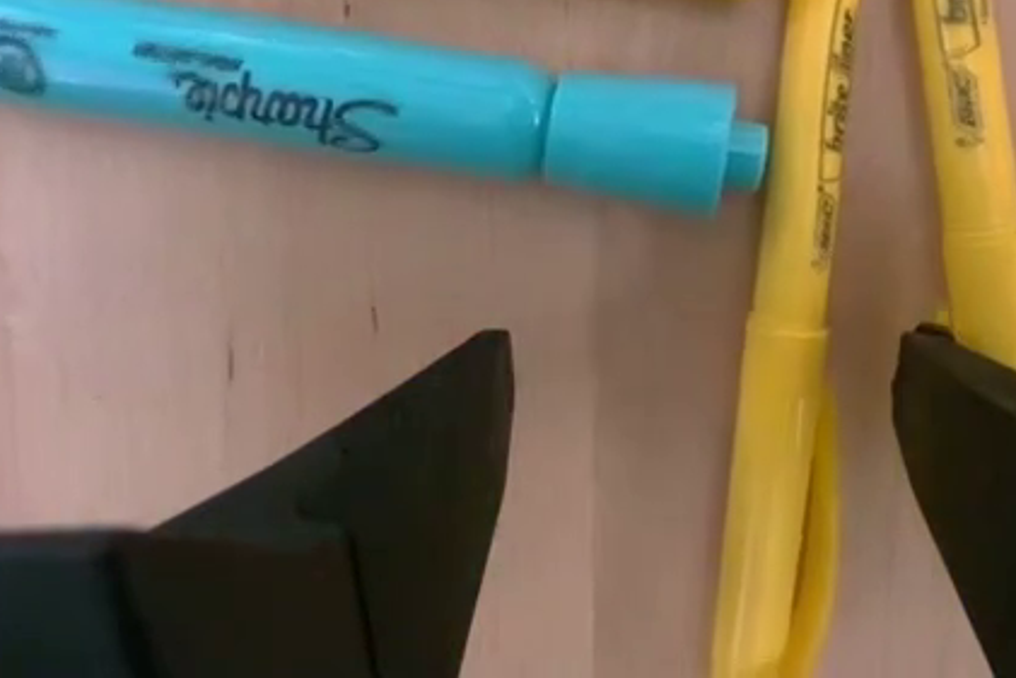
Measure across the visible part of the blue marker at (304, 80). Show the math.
Real size ~ 1.6 cm
Opposite edges: (294, 146), (313, 27)
Apparent size = sqrt((313 - 294)**2 + (146 - 27)**2) = 121 px
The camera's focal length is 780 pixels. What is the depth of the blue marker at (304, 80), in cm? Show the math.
Depth = focal length * real size / apparent size = 780 * 1.6 / 121 = 10.3 cm
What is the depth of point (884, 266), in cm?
11.3
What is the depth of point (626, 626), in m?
0.12
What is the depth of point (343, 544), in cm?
6.1
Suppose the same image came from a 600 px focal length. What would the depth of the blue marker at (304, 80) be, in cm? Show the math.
Depth = focal length * real size / apparent size = 600 * 1.6 / 121 = 7.9 cm
